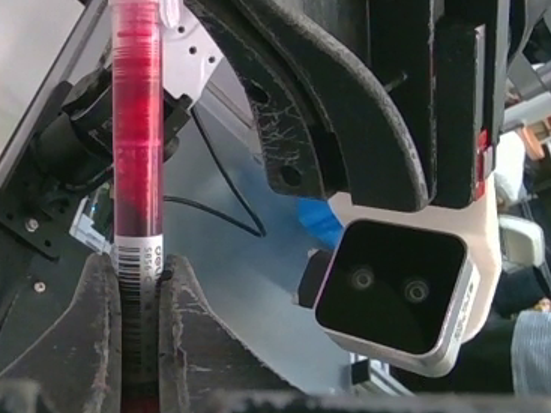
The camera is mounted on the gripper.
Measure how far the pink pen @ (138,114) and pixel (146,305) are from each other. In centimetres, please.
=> 3.6cm.
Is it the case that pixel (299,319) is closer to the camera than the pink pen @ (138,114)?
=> No.
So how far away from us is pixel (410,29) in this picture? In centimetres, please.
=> 17.3cm.
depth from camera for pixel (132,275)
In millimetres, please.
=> 118mm.
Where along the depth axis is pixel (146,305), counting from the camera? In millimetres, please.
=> 107mm.
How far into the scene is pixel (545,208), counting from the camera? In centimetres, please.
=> 473.6cm.
